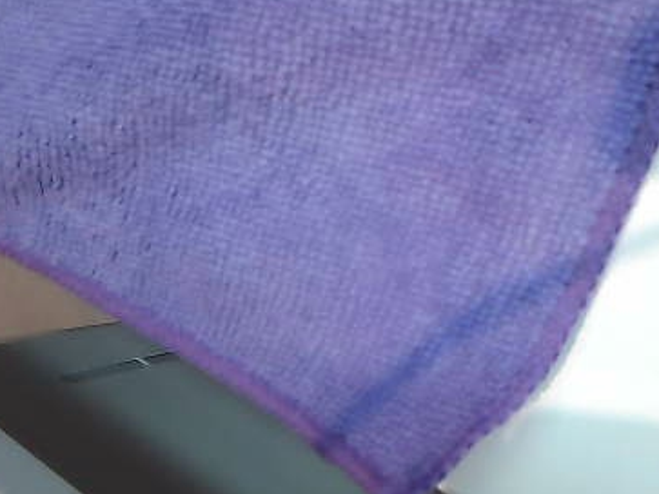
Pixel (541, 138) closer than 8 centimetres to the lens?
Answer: no
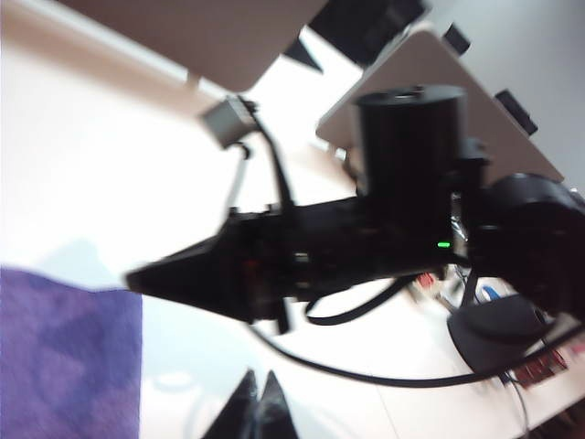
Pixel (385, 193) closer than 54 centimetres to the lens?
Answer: yes
